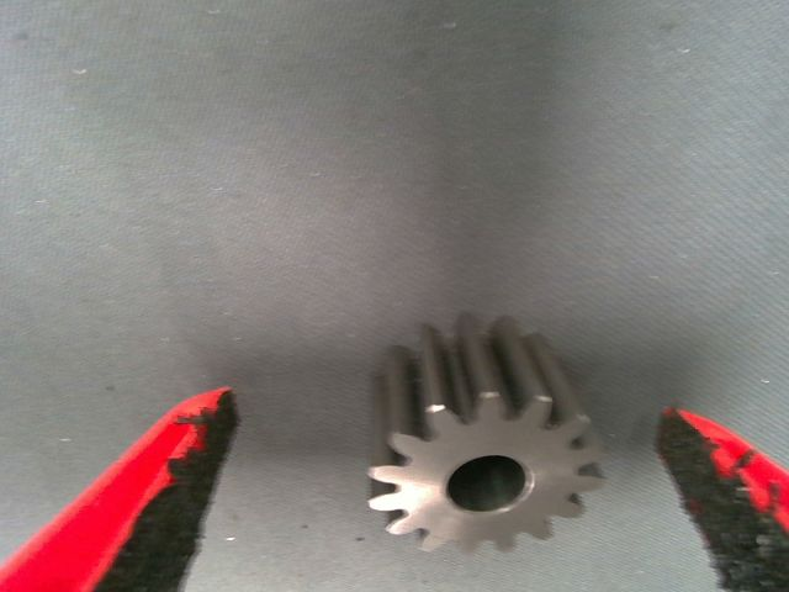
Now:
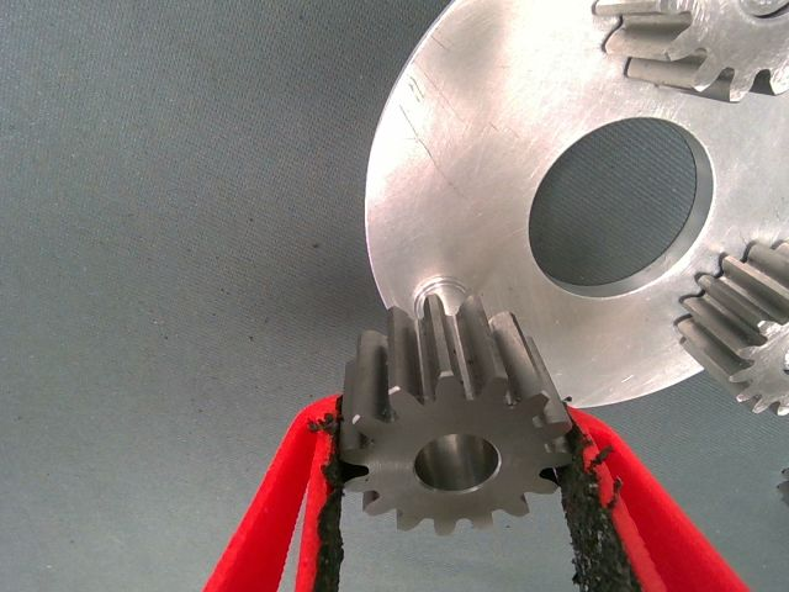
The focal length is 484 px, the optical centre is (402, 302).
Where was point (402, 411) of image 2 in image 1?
moved
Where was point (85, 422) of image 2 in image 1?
[178, 78]
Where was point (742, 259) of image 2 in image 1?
out of view
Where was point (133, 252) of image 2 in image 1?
out of view
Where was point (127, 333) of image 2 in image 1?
out of view
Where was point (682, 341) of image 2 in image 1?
out of view
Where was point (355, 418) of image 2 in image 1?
on the gripper
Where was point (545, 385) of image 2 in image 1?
on the gripper
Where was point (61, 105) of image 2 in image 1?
out of view
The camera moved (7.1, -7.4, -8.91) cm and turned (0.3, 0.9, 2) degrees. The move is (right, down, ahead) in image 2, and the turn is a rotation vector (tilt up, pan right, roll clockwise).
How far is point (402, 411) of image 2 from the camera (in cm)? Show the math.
Same point in image 1: it moved, so can't triangulate
Estimated depth ≈ 7.8 cm
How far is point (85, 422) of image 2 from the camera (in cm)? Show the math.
Same point in image 1: (178, 78)
Lens distortion: small
Corrected for the turn = (178, 78) rotated by (-0.3, -0.9, -2) degrees = (162, 88)
Parallax in y = 88 - 422 = -334 px
Pixels from centre = 88 - 302 = -214 px
Depth = (focal length · move down - pixels from centre · move ahead) / parallax = (484 · (-7.4) - (-214) · (-8.91)) / (-334) = (-3581.6 - 1906.74) / (-334) = -5488.34 / (-334) = 16.4 cm
